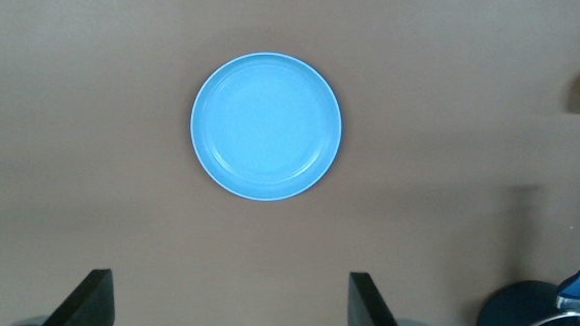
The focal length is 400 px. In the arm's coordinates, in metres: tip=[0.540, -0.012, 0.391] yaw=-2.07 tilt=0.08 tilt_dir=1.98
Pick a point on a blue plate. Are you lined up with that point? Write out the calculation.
Blue plate: at (266, 116)
Spot straight below the gripper: (263, 130)
Offset right in the picture: about 0.004 m
Offset up in the picture: about 0.019 m
Picture right, in the arm's axes = (cos(yaw), sin(yaw)) = (cos(-2.07), sin(-2.07)) = (-0.479, -0.878)
Picture up, in the arm's axes = (-sin(yaw), cos(yaw)) = (0.878, -0.479)
Move = offset right * picture right + offset up * picture up = 0.004 * (-0.479, -0.878) + 0.019 * (0.878, -0.479) = (0.015, -0.013) m
Target = tip + move = (0.540, -0.012) + (0.015, -0.013) = (0.555, -0.025) m
Length of the move = sqrt(0.015^2 + (-0.013)^2) = 0.01985 m
Lined up (within 0.02 m)? 0.01985 < 0.02, so yes
